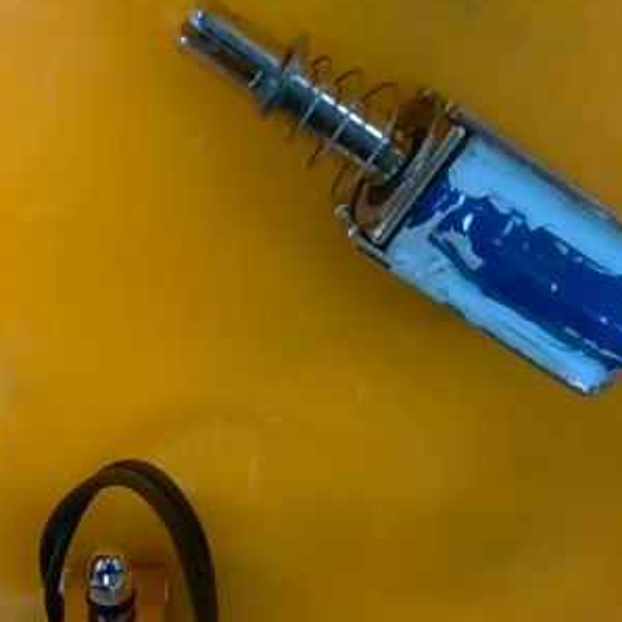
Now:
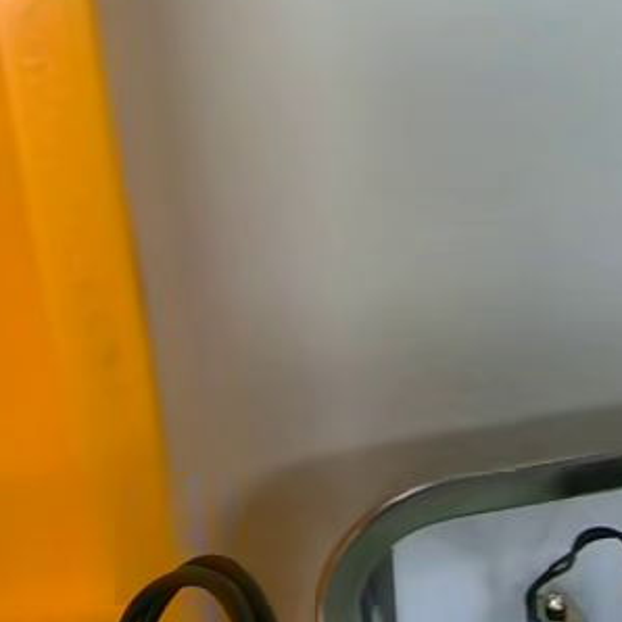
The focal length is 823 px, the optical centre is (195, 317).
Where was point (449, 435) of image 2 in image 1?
out of view
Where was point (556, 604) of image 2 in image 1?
out of view
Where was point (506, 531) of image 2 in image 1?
out of view
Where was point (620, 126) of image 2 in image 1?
out of view
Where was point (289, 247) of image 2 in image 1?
out of view
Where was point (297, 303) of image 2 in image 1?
out of view
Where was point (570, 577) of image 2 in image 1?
out of view
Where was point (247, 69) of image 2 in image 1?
out of view
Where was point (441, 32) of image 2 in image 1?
out of view
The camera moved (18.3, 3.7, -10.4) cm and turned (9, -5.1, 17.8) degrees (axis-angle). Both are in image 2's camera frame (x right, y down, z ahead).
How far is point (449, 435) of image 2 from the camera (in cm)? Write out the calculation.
Same point in image 1: out of view, so can't triangulate
Depth ~ 23.4 cm
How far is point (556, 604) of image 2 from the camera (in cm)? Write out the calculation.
Same point in image 1: out of view, so can't triangulate
Depth ~ 24.4 cm
